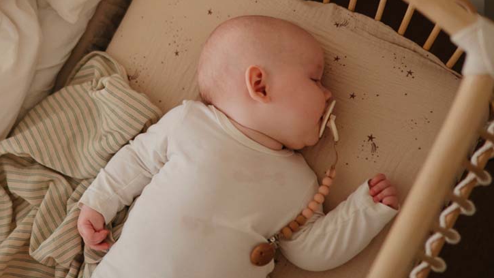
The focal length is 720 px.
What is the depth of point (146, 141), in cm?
79.8
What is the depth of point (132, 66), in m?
0.874
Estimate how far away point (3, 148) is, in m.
0.831
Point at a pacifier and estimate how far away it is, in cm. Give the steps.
Pixel: (329, 121)
Opposite edges: (331, 100), (333, 139)
Size in pixels = √((333 − 331)² + (139 − 100)²) = 39 px
True size ≈ 4.1 cm
Distance = focal length × true size ÷ size in pixels = 720 × 4.1 ÷ 39 = 75.7 cm
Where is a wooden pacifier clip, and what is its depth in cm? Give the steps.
Pixel: (307, 212)
Opposite edges: (264, 265), (334, 100)
Size in pixels = √((334 − 264)² + (265 − 100)²) = 179 px
True size ≈ 18.6 cm
Distance = focal length × true size ÷ size in pixels = 720 × 18.6 ÷ 179 = 74.8 cm
